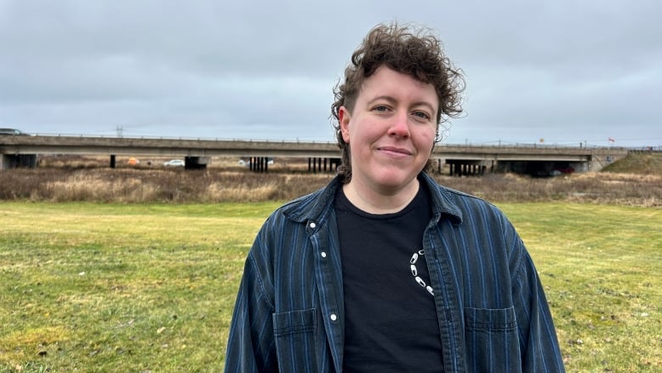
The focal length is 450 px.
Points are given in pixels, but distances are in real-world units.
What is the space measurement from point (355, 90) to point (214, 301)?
5.49 meters

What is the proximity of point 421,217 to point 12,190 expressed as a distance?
2794 cm

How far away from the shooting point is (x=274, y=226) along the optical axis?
2.27 meters

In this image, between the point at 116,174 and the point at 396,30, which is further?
the point at 116,174

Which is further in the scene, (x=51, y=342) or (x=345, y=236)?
(x=51, y=342)

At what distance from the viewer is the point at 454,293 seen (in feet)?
6.67

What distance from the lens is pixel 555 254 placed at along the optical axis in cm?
1150

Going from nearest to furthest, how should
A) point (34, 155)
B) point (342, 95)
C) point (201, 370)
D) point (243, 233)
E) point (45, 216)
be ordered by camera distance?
point (342, 95)
point (201, 370)
point (243, 233)
point (45, 216)
point (34, 155)

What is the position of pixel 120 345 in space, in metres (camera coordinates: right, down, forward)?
(-2.43, 1.83, 5.20)

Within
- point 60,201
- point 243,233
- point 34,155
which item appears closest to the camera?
point 243,233

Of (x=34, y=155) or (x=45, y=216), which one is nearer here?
(x=45, y=216)

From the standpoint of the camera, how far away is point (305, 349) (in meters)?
2.05

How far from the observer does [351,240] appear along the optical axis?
2170 mm

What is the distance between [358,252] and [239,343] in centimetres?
75

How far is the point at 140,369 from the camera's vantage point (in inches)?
185

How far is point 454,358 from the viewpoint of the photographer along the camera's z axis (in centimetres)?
195

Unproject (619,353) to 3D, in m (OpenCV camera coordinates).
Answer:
(3.39, 1.97, 5.30)

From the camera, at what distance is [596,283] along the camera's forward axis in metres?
8.30

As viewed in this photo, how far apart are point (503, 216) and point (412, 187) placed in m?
0.50

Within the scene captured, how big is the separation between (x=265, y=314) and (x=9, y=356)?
13.9 feet

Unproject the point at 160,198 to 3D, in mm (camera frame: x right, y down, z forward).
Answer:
(-9478, 685, 25016)

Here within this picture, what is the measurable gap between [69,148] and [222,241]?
151 feet

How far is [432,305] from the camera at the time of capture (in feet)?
6.61
